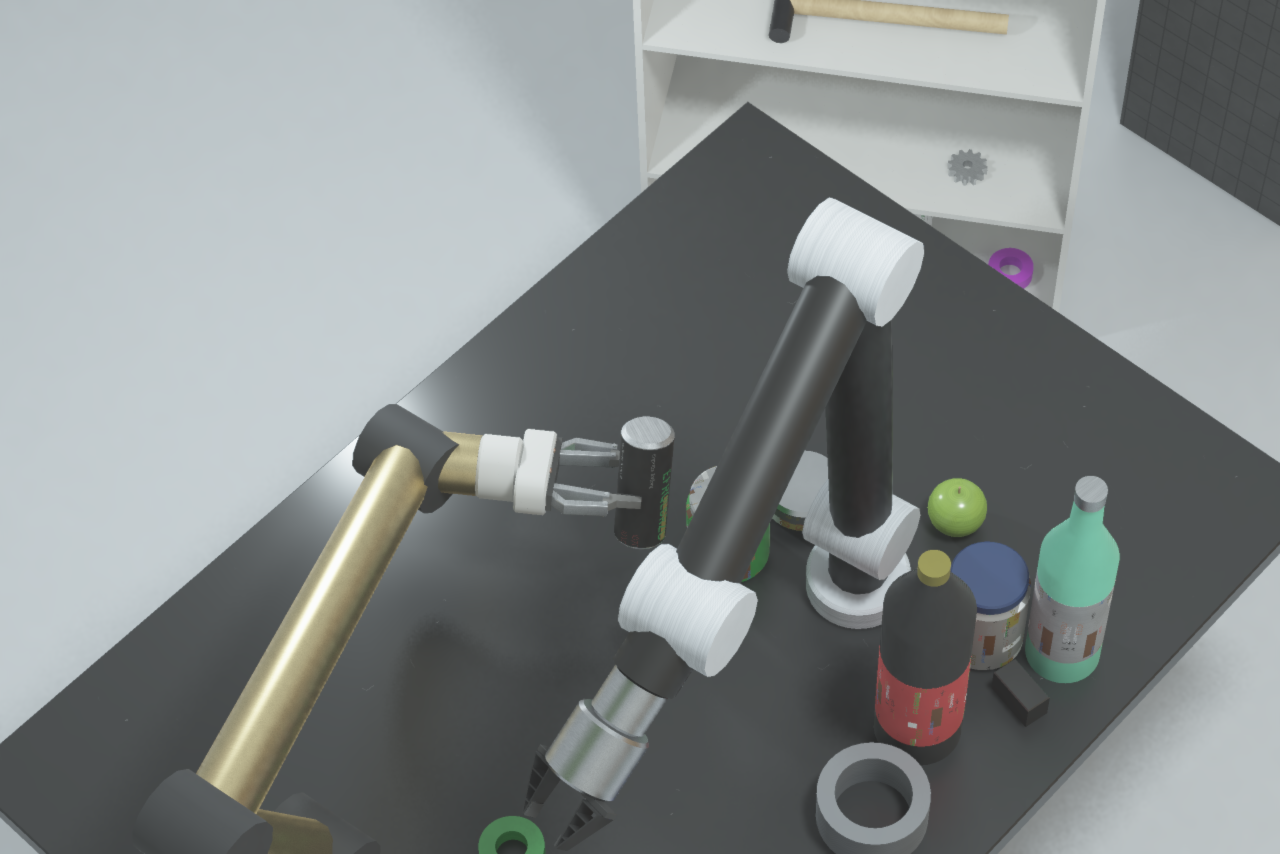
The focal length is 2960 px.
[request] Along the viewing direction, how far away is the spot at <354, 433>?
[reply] 13.0 feet.
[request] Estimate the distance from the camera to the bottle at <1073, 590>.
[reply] I'd estimate 9.3 feet.
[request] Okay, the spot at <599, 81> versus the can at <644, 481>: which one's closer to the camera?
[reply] Pretty sure it's the can at <644, 481>.
